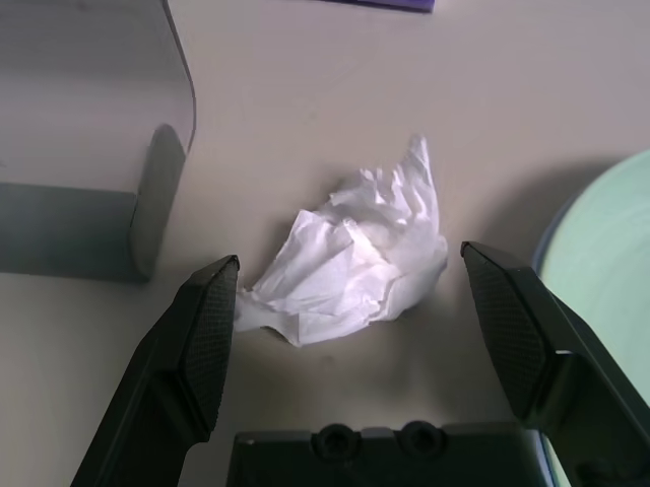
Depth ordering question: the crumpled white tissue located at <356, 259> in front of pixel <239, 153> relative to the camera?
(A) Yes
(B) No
A
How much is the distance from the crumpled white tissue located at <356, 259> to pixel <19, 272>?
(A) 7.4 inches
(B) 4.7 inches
B
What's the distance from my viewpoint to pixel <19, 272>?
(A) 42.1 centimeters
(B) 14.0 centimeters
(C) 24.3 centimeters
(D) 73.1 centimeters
B
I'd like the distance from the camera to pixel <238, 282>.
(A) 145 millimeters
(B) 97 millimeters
A
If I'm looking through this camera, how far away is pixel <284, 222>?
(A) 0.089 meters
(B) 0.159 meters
B
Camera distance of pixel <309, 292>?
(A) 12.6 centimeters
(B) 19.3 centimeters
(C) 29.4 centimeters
A
